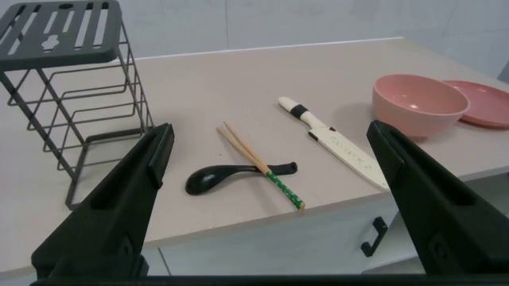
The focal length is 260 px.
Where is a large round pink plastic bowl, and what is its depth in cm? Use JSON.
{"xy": [419, 104], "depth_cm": 50.6}
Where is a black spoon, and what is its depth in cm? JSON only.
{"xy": [209, 175], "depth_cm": 36.5}
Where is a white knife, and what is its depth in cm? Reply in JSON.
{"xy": [352, 156], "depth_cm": 41.7}
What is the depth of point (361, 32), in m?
0.883
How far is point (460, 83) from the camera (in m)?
0.605
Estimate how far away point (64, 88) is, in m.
0.604
